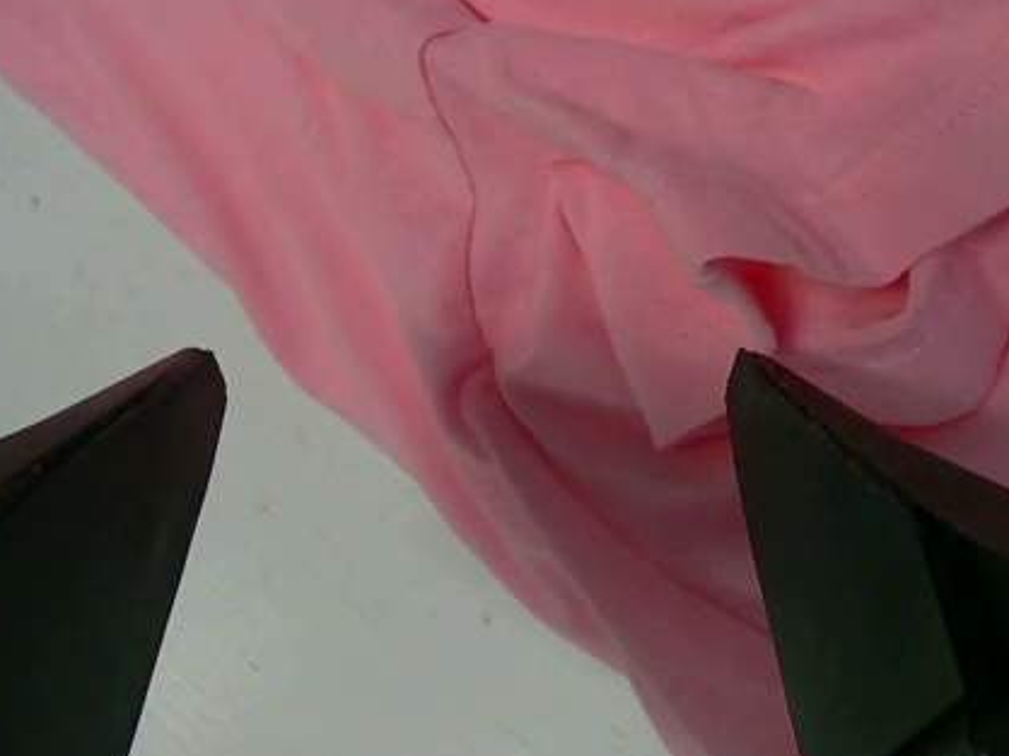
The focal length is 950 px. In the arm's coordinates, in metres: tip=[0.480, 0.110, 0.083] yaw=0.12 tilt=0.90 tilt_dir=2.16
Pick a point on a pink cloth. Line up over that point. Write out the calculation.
Pink cloth: pixel (575, 35)
Spot straight below the gripper: (602, 326)
Error right in the image ≈ -0.014 m
Error up in the image ≈ 0.060 m
Image right, in the arm's axes = (cos(yaw), sin(yaw)) = (cos(0.12), sin(0.12)) = (0.993, 0.120)
Image up, in the arm's axes = (-sin(yaw), cos(yaw)) = (-0.120, 0.993)
Move = error right × image right + error up × image up = -0.014 × (0.993, 0.120) + 0.060 × (-0.120, 0.993) = (-0.021, 0.058) m
New position = tip + move = (0.480, 0.110) + (-0.021, 0.058) = (0.459, 0.168) m
Length of the move = √((-0.021)² + 0.058²) = 0.062 m
Lined up before moving (within 0.02 m)? 0.062 ≥ 0.02, so no
